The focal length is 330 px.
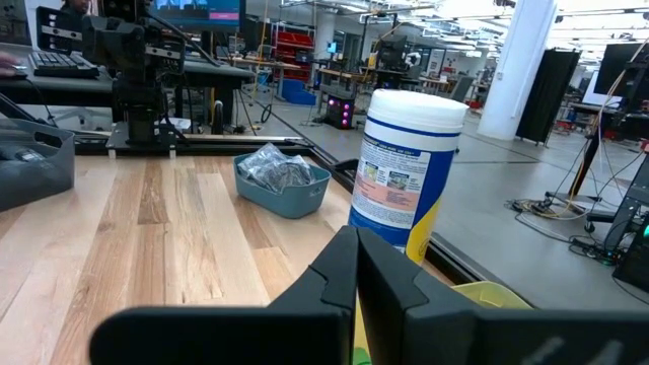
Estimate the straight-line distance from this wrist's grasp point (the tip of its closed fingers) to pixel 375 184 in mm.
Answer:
269

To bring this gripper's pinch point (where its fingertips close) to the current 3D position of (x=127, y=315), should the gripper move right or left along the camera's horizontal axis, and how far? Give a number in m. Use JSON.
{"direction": "left", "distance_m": 0.032}

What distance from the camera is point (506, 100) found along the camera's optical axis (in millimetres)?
5576

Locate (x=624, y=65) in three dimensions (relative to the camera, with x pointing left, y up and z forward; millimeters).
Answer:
(-2409, 961, 2628)

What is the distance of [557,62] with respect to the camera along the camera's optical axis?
545.3 cm

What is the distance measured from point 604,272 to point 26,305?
297.2 cm

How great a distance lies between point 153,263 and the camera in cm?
36.7

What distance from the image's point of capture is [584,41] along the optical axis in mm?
4737

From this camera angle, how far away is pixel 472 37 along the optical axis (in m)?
5.16

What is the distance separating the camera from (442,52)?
16.947ft

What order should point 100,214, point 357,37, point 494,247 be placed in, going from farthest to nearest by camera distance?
point 357,37, point 494,247, point 100,214

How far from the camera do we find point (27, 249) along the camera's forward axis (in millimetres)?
357

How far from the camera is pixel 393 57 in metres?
4.62

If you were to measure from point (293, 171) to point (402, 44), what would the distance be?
4615 millimetres

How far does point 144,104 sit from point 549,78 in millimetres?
6677

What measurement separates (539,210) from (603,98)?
108.1 cm

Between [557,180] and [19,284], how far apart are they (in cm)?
502.9

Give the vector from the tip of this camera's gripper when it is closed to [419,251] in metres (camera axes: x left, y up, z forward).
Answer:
(-0.105, -0.063, 0.291)

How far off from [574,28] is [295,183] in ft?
19.86

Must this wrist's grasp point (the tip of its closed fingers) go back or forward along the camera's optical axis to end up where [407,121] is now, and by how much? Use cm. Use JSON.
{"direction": "forward", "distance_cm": 22.9}

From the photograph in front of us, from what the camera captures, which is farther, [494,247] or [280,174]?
[494,247]

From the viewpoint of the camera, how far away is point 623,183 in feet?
12.03

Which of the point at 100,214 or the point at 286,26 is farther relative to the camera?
the point at 286,26

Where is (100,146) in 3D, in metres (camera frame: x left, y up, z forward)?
(0.435, 0.075, 0.638)

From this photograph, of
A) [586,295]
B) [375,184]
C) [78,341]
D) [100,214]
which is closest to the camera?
[78,341]

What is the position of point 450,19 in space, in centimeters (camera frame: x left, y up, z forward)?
(-196.1, 256.0, 507.2)
